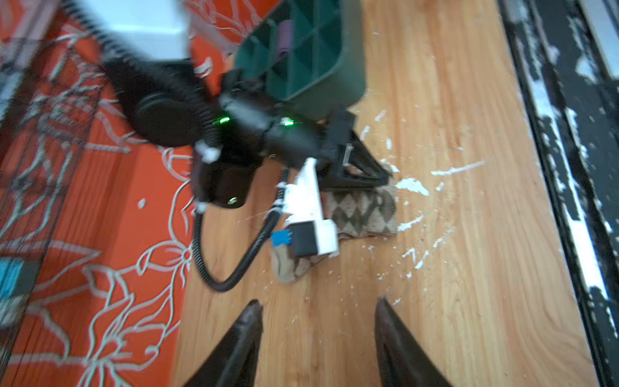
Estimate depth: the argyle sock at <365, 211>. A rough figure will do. 28 cm
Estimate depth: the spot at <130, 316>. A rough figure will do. 51 cm
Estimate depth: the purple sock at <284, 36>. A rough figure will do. 42 cm
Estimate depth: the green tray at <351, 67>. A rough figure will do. 30 cm
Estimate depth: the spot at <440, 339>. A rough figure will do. 22 cm
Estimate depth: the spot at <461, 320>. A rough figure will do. 21 cm
